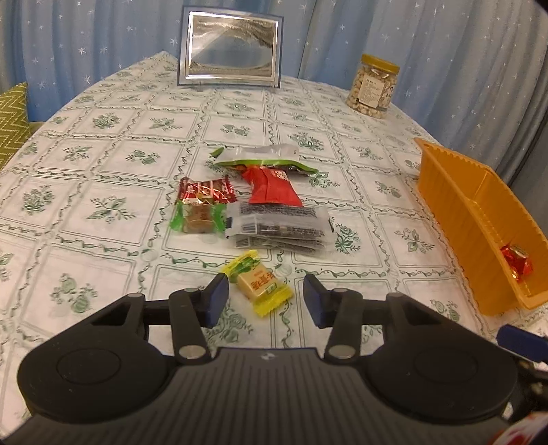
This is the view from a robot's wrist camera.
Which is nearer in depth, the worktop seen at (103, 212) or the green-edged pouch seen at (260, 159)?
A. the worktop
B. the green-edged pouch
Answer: A.
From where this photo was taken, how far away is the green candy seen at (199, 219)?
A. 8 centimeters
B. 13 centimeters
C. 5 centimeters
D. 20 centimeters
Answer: D.
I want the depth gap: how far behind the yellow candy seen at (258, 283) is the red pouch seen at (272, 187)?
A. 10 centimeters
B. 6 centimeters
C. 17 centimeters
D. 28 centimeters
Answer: B.
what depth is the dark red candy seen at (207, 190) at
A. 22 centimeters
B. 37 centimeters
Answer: A.
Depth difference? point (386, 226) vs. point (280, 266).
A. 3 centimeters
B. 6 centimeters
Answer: B.
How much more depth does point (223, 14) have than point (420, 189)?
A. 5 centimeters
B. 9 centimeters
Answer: A.
